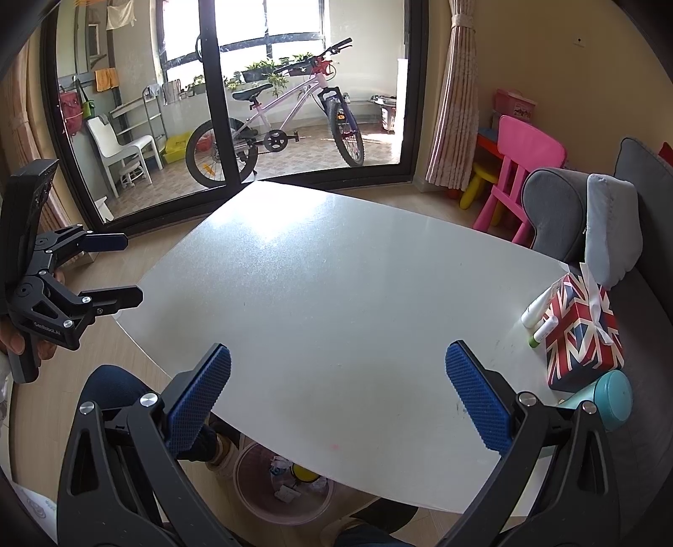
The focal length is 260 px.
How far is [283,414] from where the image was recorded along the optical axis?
27.9cm

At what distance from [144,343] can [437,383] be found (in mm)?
461

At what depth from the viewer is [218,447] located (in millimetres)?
488

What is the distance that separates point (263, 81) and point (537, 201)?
8.487ft

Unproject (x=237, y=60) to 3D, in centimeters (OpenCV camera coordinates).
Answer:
(-96.0, -206.5, 174.7)

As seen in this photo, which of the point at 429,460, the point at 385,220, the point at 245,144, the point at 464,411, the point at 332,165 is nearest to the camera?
the point at 429,460

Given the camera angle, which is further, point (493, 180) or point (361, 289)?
point (493, 180)

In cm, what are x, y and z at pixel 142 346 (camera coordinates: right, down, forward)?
(-32.8, 12.5, 33.5)

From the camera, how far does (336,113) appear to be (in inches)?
56.69

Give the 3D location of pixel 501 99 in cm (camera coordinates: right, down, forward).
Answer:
(93.4, -98.1, 99.1)

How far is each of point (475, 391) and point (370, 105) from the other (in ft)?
9.342

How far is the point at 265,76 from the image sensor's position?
1950mm

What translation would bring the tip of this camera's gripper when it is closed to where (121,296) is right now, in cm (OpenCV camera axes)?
(-15.7, -1.9, 1.1)

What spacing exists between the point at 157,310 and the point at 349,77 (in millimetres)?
2501

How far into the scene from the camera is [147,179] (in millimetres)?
1948

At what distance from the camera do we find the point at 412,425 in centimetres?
26.4

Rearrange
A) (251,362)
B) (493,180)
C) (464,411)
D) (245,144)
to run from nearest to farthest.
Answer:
1. (464,411)
2. (251,362)
3. (493,180)
4. (245,144)

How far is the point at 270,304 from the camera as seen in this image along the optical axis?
39.9 centimetres

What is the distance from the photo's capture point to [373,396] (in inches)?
11.59

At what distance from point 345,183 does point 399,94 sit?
1.206 m

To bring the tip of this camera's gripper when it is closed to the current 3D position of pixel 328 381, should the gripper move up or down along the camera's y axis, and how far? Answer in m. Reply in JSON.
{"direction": "down", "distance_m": 0.101}

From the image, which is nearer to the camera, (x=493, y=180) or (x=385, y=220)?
(x=385, y=220)

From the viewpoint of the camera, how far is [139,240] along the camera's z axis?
128.7cm

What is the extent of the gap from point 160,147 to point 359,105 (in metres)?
2.206

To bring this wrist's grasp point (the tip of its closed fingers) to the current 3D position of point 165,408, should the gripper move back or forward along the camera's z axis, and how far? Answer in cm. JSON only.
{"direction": "back", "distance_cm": 6.5}

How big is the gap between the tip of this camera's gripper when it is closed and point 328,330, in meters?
0.240
